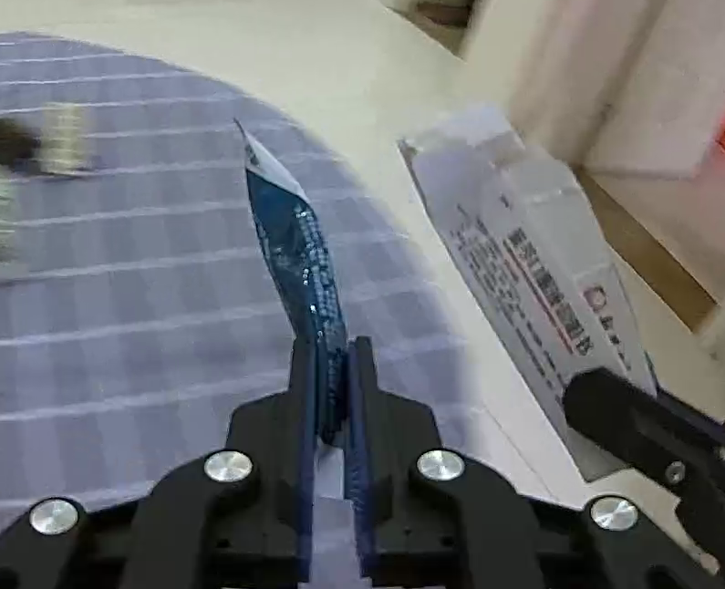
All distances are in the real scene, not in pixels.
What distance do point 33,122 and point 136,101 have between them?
75 millimetres

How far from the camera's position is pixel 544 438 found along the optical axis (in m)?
1.106

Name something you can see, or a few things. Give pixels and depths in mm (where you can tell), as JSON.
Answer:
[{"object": "blue foil wrapper", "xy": [299, 243], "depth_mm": 128}, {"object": "carton", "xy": [530, 253]}, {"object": "small striped packet", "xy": [66, 138], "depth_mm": 300}, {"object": "lilac checked cloth", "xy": [1, 517]}]

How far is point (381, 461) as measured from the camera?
8.8 centimetres

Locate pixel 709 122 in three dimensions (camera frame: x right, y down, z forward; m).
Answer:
(1.512, -0.678, 2.005)

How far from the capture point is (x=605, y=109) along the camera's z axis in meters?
1.782

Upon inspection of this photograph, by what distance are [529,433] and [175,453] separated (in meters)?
1.020

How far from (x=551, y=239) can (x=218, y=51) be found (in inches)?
78.42

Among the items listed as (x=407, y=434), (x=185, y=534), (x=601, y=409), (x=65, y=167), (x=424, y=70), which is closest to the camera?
(x=185, y=534)

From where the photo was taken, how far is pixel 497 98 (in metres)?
1.751

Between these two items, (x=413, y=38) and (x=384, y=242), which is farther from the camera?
(x=413, y=38)

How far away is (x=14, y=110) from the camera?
12.05 inches

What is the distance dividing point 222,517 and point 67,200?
0.821 ft

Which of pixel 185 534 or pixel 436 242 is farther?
pixel 436 242

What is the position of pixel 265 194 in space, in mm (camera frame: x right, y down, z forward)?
(-23, -24, 132)

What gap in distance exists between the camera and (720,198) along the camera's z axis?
7.271 ft

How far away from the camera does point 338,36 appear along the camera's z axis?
2202 mm

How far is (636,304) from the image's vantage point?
1483 millimetres
